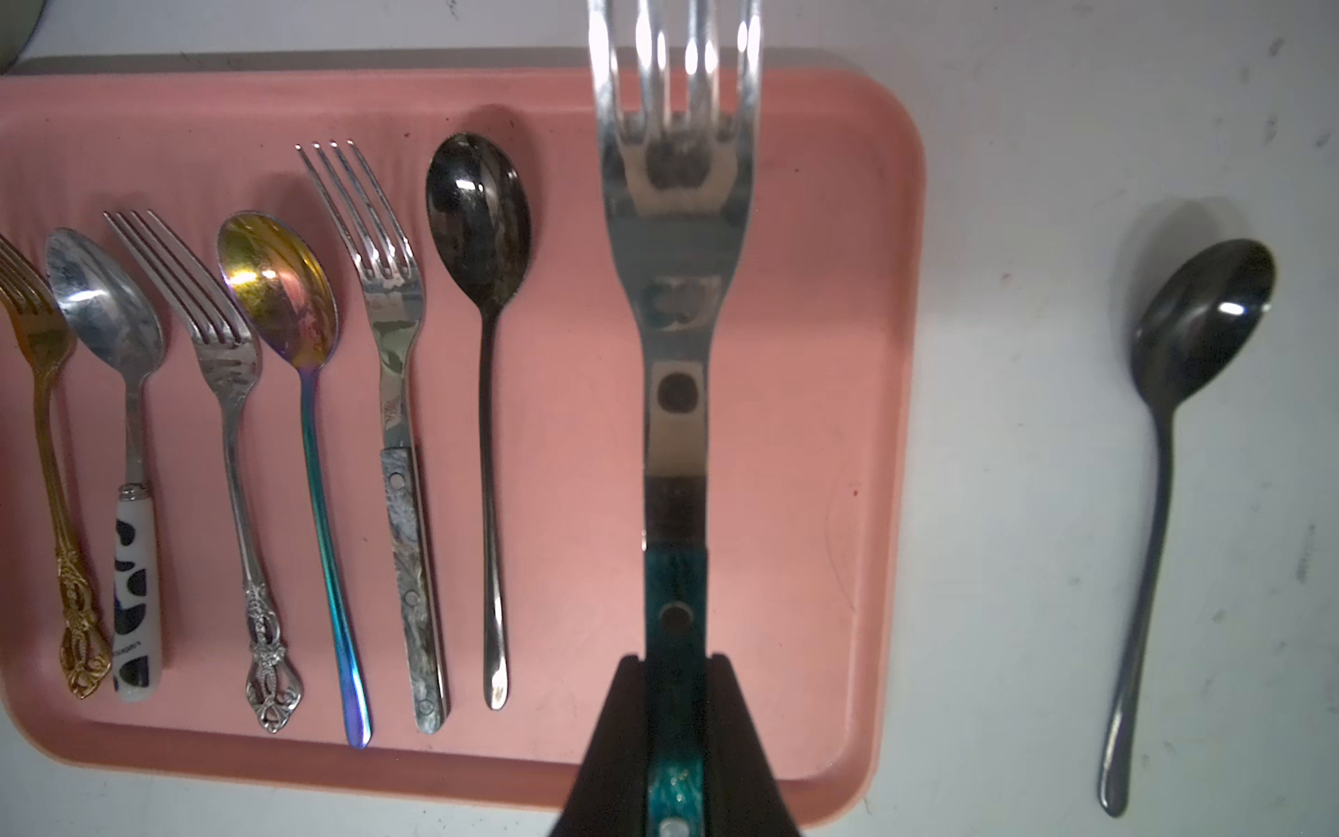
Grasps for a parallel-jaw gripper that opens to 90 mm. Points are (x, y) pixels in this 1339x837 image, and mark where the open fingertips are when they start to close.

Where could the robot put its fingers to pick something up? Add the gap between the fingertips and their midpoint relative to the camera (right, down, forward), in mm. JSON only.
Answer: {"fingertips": [[379, 578], [456, 576]], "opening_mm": 34, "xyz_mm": [-107, 65, 200]}

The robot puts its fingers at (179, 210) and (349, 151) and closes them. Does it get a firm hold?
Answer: No

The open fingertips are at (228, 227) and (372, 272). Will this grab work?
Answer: Yes

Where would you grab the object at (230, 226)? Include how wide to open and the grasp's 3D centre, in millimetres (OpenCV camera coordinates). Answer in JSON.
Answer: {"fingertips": [[216, 316], [383, 259]], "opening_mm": 74, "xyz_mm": [-146, -46, 184]}

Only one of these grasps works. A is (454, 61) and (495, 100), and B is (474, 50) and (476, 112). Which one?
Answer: B

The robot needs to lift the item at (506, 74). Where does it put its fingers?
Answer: [[483, 37], [485, 123]]

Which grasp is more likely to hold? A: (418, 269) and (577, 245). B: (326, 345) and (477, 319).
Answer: A

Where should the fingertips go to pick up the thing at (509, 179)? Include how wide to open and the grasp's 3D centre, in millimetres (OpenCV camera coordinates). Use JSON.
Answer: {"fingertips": [[426, 252], [563, 217]], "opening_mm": 55, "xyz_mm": [-66, -63, 177]}

